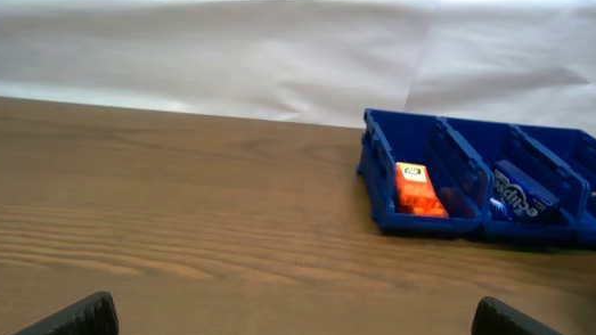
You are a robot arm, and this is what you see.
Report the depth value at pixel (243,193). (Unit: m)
0.430m
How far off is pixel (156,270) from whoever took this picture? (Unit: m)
0.313m
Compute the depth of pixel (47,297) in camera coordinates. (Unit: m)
0.276m
